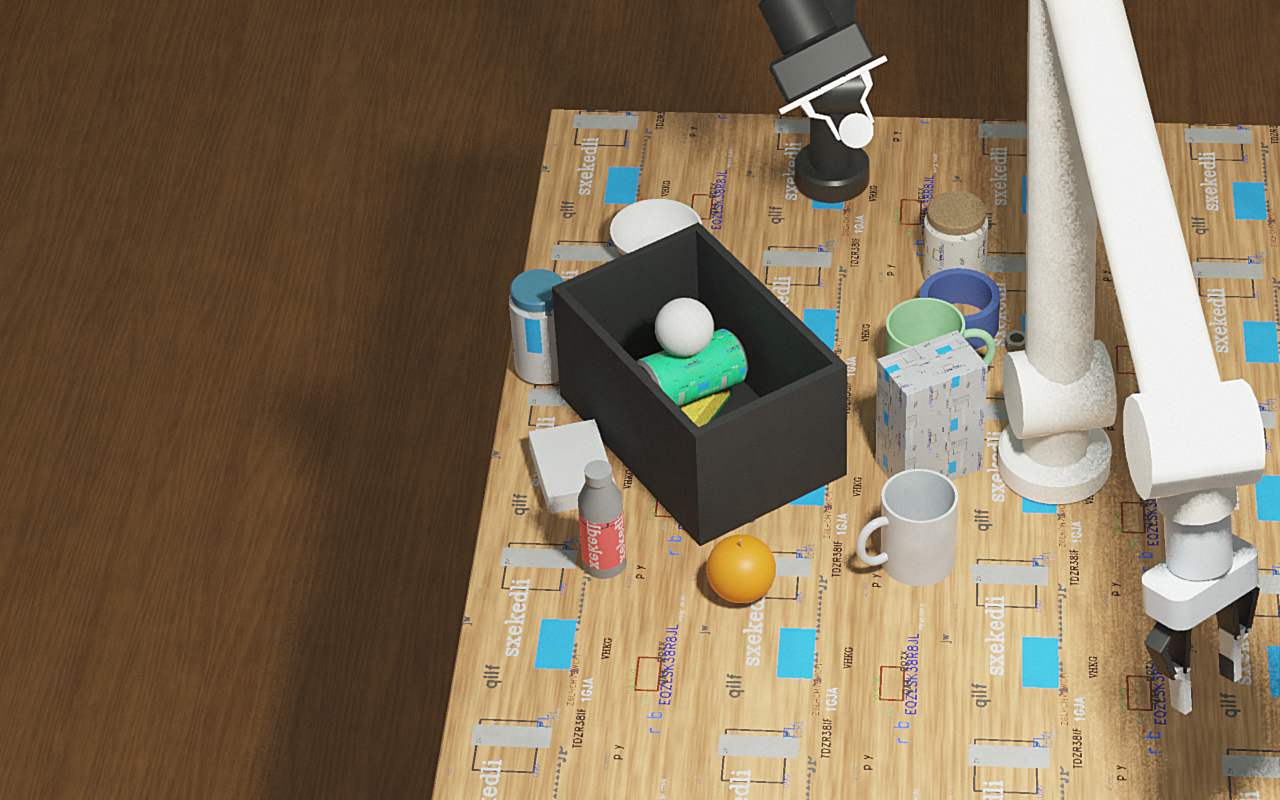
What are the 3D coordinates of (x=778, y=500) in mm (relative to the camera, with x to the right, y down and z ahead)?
(156, 113, 3567)

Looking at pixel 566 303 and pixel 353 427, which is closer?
pixel 566 303

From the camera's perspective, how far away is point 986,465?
3.612 m

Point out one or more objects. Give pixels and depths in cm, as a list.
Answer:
- can (699,369): 360.3 cm
- box (931,408): 350.2 cm

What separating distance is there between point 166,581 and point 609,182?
89.7 centimetres

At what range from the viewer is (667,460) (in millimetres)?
3517

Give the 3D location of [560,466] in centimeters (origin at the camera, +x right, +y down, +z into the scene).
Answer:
(-9.0, 7.6, 359.9)

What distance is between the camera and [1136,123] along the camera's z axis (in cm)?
303.8

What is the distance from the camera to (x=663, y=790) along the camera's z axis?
3283 mm

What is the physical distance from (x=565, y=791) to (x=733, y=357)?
59.4 cm

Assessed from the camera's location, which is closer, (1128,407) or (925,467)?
(1128,407)

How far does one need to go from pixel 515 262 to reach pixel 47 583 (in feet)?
2.981

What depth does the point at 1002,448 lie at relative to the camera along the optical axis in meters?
3.582

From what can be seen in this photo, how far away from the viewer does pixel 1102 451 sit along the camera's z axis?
3.572 m

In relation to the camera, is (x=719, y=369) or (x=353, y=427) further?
(x=353, y=427)

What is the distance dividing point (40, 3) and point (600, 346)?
217.9 centimetres

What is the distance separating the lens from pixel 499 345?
15.487 feet

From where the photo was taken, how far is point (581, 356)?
3616 mm
